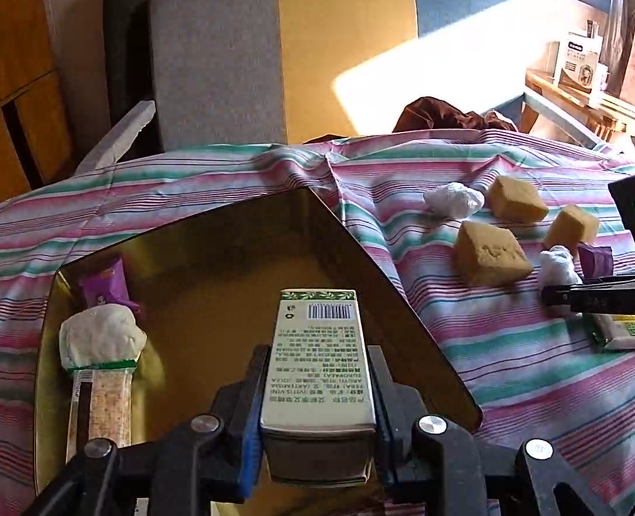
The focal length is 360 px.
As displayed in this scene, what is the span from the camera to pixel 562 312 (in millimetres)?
291

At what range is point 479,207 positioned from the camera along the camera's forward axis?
14.37 inches

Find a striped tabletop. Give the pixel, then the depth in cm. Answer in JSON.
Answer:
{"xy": [522, 366], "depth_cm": 25.0}

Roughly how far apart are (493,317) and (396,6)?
90.3 cm

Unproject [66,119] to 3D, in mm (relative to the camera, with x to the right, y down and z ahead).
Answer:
(-968, -539, 1065)

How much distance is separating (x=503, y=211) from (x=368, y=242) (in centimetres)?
18.7

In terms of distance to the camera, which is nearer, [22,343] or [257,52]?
[22,343]

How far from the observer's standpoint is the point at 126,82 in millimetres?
900

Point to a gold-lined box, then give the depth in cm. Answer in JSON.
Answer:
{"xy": [212, 296], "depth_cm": 32.5}

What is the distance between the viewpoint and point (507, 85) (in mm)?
915

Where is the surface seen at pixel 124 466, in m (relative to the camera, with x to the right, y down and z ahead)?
(-0.043, 0.047, 0.062)

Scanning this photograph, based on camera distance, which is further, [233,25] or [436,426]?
[233,25]

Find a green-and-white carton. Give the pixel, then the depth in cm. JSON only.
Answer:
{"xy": [314, 360], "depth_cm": 10.5}

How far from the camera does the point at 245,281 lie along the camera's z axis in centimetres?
33.7

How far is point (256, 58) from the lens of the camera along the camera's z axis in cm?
85.4

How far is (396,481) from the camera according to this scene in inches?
2.48

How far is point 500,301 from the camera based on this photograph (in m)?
0.303

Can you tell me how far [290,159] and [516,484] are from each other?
46.3 cm

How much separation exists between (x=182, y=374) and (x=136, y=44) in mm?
1048

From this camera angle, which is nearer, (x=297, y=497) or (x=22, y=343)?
(x=297, y=497)
